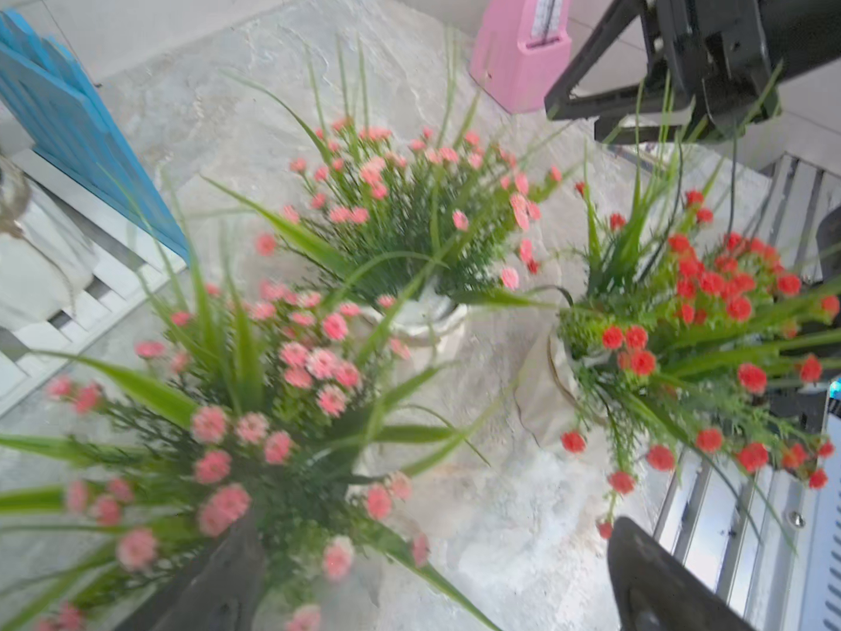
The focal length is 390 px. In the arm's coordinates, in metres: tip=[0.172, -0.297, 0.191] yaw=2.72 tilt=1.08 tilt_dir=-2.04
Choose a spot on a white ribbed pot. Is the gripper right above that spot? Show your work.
White ribbed pot: at (4, 268)
Spot straight below the gripper: (416, 563)
Offset right in the image ≈ -0.275 m
Offset up in the image ≈ 0.149 m
Image right, in the arm's axes = (cos(yaw), sin(yaw)) = (cos(2.72), sin(2.72)) = (-0.912, 0.409)
Image up, in the arm's axes = (-sin(yaw), cos(yaw)) = (-0.409, -0.912)
Move = offset right × image right + offset up × image up = -0.275 × (-0.912, 0.409) + 0.149 × (-0.409, -0.912) = (0.190, -0.248) m
Goal = tip + move = (0.172, -0.297) + (0.190, -0.248) = (0.362, -0.545) m
Distance to move = √(0.190² + (-0.248)²) = 0.312 m
Lined up (within 0.02 m)? 0.312 ≥ 0.02, so no
